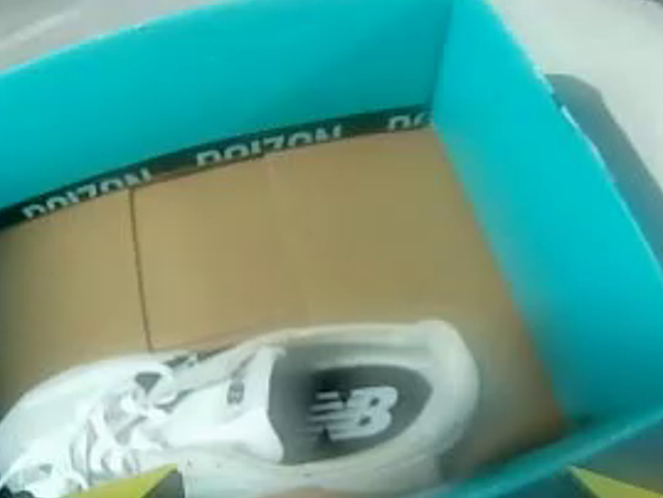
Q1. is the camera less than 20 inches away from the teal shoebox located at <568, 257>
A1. yes

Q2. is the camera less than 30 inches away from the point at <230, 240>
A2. yes

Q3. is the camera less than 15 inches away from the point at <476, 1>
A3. yes

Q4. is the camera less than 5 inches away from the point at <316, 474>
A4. no

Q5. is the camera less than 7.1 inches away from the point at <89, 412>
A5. no

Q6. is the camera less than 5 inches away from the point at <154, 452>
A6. no

